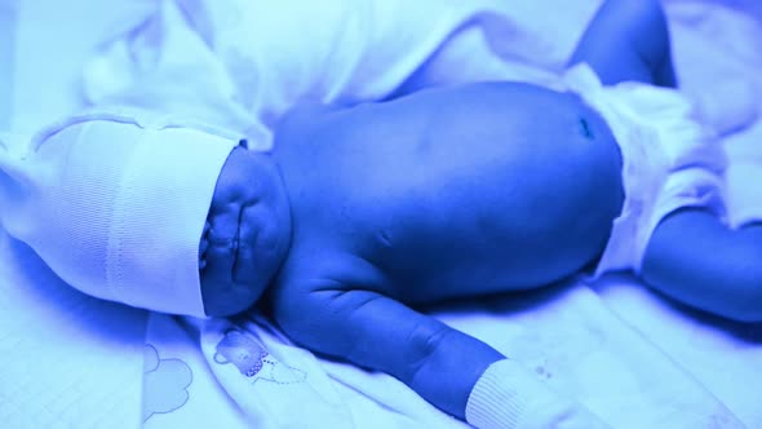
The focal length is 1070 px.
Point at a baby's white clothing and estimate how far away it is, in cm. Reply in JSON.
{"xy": [651, 159], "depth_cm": 64.7}
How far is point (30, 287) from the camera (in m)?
0.607
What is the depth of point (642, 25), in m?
0.695
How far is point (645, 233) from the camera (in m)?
0.643
